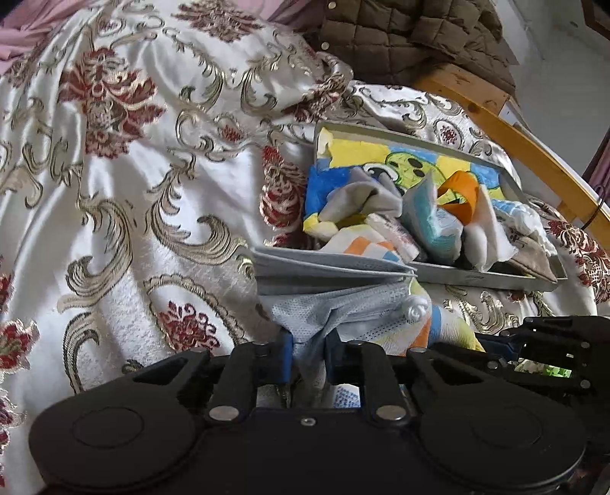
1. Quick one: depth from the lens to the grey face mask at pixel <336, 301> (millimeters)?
around 139 mm
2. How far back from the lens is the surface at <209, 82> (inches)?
around 12.7 in
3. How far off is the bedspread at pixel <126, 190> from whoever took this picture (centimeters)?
around 20.1 cm
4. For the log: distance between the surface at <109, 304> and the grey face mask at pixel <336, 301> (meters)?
around 0.128 m
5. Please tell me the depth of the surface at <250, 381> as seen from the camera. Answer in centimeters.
around 7.5 cm
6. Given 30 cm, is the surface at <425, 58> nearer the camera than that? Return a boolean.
false
